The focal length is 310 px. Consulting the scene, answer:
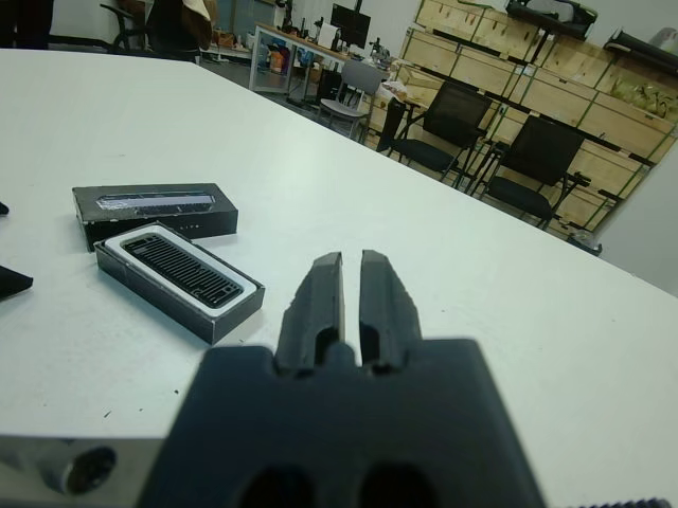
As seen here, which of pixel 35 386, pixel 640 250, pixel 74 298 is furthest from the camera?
pixel 640 250

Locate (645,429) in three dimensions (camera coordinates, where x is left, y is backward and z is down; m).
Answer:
(-0.253, -0.260, 0.135)

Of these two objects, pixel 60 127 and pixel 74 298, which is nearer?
pixel 74 298

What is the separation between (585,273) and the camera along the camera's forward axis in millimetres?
486

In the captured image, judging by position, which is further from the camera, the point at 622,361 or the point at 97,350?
the point at 622,361

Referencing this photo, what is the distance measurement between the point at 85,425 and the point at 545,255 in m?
0.56

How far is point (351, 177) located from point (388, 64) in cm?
300.2

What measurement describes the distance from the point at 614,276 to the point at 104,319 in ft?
2.22

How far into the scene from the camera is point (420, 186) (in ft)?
1.87

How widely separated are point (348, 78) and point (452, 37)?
2.964 ft

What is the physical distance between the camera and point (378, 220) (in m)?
0.41

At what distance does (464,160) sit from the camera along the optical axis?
2463 millimetres

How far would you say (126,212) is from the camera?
0.783 ft

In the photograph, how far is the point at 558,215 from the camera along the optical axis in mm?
2396

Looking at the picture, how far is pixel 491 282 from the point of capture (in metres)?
0.38

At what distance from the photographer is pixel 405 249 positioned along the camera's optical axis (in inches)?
14.69

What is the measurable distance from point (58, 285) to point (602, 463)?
38.9 centimetres

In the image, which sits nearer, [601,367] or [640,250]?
[601,367]

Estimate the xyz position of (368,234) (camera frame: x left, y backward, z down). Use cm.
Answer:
(-2.2, -37.3, -4.4)

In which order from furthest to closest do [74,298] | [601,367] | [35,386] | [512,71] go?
1. [512,71]
2. [601,367]
3. [74,298]
4. [35,386]

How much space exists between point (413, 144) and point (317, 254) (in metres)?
2.23

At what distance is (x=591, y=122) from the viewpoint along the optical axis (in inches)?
84.94

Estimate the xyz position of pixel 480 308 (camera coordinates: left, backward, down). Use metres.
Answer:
(-0.135, -0.324, 0.038)
